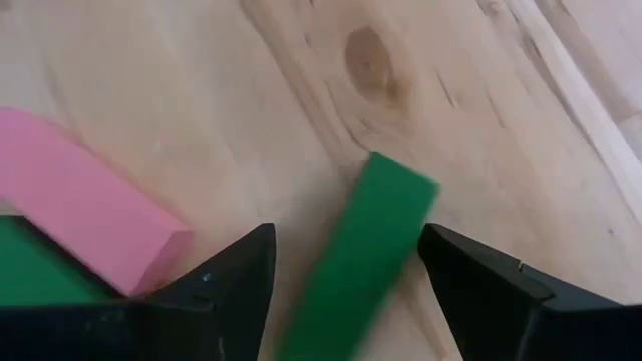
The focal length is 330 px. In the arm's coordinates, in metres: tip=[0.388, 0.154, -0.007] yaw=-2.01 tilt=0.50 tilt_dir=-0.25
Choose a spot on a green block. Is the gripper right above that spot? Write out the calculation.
Green block: at (377, 231)
Where the gripper would land: (359, 235)
Error right in the picture ≈ 0.006 m
Error up in the picture ≈ 0.002 m
Picture right, in the arm's axes = (cos(yaw), sin(yaw)) = (cos(-2.01), sin(-2.01)) = (-0.425, -0.905)
Picture up, in the arm's axes = (-sin(yaw), cos(yaw)) = (0.905, -0.425)
Move = error right × picture right + error up × picture up = 0.006 × (-0.425, -0.905) + 0.002 × (0.905, -0.425) = (-0.001, -0.006) m
New position = tip + move = (0.388, 0.154) + (-0.001, -0.006) = (0.387, 0.148) m
Distance to move = √((-0.001)² + (-0.006)²) = 0.006 m
Lined up (within 0.02 m)? 0.006 < 0.02, so yes
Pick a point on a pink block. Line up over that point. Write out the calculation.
Pink block: at (96, 215)
Where the gripper would land: (359, 235)
Error right in the picture ≈ -0.085 m
Error up in the picture ≈ 0.007 m
Picture right, in the arm's axes = (cos(yaw), sin(yaw)) = (cos(-2.01), sin(-2.01)) = (-0.425, -0.905)
Picture up, in the arm's axes = (-sin(yaw), cos(yaw)) = (0.905, -0.425)
Move = error right × picture right + error up × picture up = -0.085 × (-0.425, -0.905) + 0.007 × (0.905, -0.425) = (0.042, 0.074) m
New position = tip + move = (0.388, 0.154) + (0.042, 0.074) = (0.430, 0.228) m
Distance to move = √(0.042² + 0.074²) = 0.085 m
Lined up before moving (within 0.02 m)? 0.085 ≥ 0.02, so no
